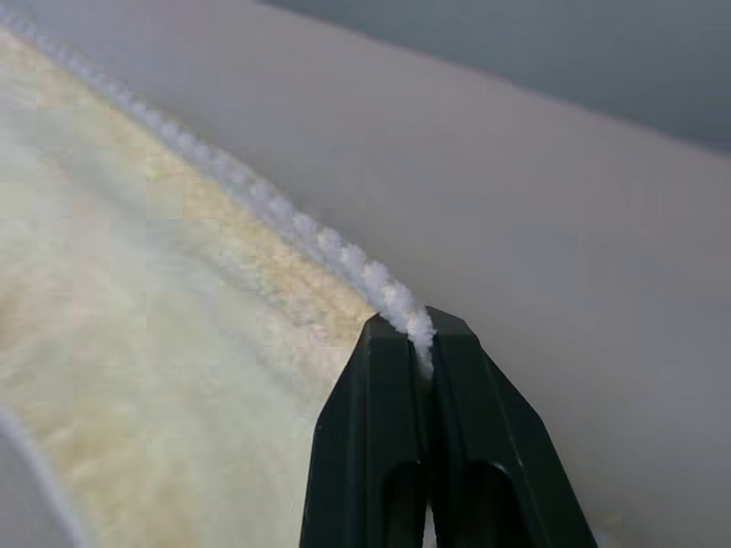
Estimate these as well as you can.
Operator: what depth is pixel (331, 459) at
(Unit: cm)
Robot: 6.1
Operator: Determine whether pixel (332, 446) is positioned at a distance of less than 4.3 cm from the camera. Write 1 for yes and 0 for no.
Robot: 0
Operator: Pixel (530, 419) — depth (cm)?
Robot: 6.6
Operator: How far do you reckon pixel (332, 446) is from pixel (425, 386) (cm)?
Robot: 1.9
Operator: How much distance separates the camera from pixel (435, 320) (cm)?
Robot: 8.4
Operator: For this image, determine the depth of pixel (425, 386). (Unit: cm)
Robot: 7.3
